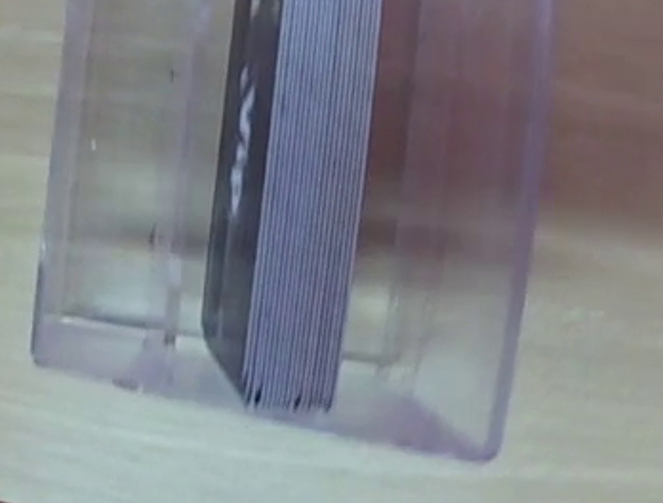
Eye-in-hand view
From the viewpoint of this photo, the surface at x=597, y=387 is 20 cm away.
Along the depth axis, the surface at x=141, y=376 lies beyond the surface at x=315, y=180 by 8 cm.
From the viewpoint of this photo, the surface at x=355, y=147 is 14 cm away.
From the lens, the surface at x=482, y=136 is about 20 cm away.
